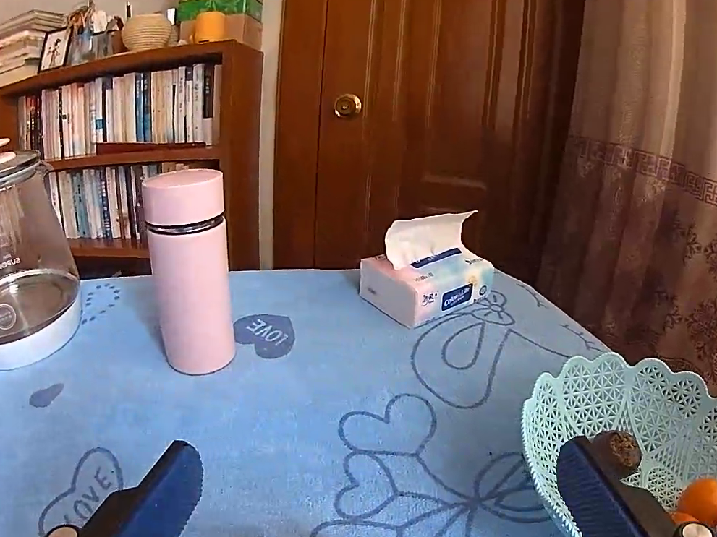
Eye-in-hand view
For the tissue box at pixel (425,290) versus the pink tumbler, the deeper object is the tissue box.
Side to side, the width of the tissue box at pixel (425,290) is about 65 millimetres.
